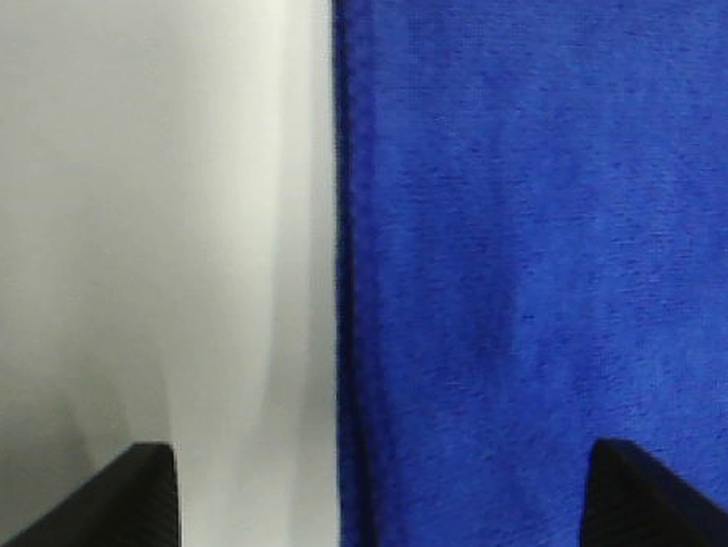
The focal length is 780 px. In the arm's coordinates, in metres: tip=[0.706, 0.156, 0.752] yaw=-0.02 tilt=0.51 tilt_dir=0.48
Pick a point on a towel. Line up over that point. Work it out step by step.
Towel: pixel (613, 157)
Where the gripper would land: (312, 445)
Gap right in the image ≈ 0.066 m
Gap up in the image ≈ 0.055 m
Image right, in the arm's axes = (cos(yaw), sin(yaw)) = (cos(-0.02), sin(-0.02)) = (1.000, -0.020)
Image up, in the arm's axes = (-sin(yaw), cos(yaw)) = (0.020, 1.000)
Move = gap right · image right + gap up · image up = 0.066 · (1.000, -0.020) + 0.055 · (0.020, 1.000) = (0.067, 0.054) m
New position = tip + move = (0.706, 0.156) + (0.067, 0.054) = (0.773, 0.210) m
Distance to move = √(0.067² + 0.054²) = 0.086 m
Lined up before the move (within 0.02 m)? 0.086 ≥ 0.02, so no
